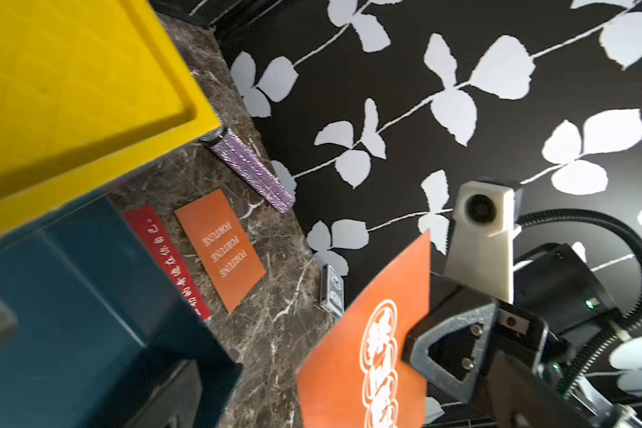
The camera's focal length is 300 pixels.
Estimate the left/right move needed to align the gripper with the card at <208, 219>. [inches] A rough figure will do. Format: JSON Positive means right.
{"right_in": -7}

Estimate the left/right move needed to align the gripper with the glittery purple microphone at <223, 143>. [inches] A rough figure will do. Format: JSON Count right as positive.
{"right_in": -7}

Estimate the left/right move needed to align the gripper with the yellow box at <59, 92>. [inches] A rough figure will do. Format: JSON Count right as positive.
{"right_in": -3}

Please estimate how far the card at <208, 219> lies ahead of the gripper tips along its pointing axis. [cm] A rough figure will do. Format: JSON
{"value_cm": 30}

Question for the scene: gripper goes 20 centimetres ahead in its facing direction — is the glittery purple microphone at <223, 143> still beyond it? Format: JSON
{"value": true}

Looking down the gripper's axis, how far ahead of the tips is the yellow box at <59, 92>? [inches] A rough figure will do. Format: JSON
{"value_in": 1}

